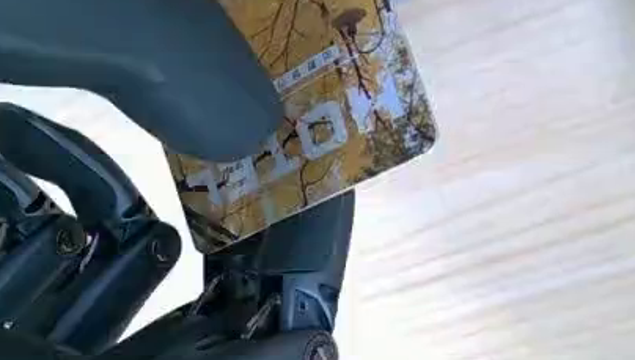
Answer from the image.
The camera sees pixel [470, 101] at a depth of 195 millimeters.
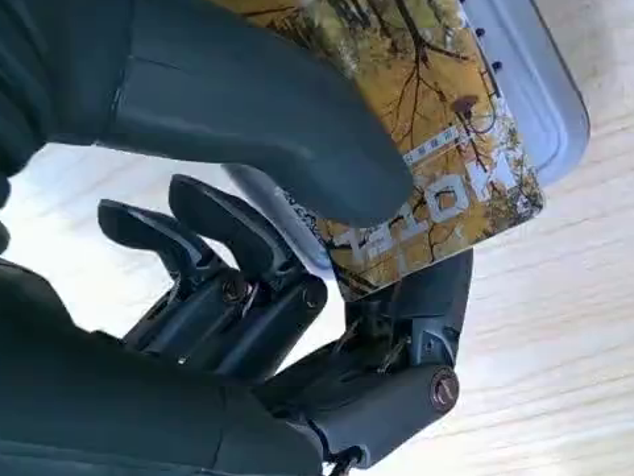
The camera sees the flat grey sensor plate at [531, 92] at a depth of 131 millimeters.
